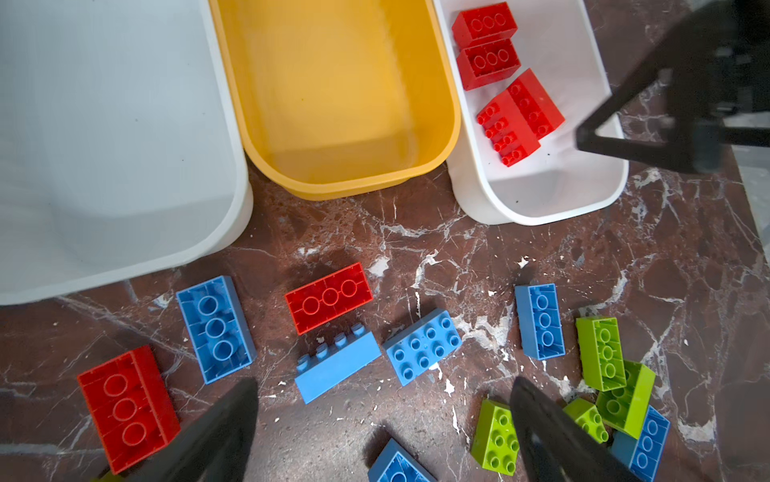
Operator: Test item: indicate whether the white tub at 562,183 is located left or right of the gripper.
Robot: Right.
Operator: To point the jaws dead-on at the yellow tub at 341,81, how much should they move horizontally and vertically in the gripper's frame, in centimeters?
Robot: 3.8 cm left and 9.8 cm up.
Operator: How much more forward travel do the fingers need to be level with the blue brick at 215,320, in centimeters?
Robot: Approx. 9.5 cm.
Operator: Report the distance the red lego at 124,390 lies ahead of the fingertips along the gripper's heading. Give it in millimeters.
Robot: Approx. 60 mm.
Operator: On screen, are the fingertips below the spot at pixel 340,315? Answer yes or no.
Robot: Yes.
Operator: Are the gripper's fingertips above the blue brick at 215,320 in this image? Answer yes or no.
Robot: No.
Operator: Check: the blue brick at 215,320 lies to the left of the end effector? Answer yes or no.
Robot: Yes.
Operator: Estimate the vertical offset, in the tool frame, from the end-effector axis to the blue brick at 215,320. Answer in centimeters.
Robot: 5.2 cm down.
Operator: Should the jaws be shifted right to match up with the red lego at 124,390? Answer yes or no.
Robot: No.
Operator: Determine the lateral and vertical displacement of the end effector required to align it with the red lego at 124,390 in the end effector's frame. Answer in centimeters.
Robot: 17.2 cm left and 7.8 cm down.
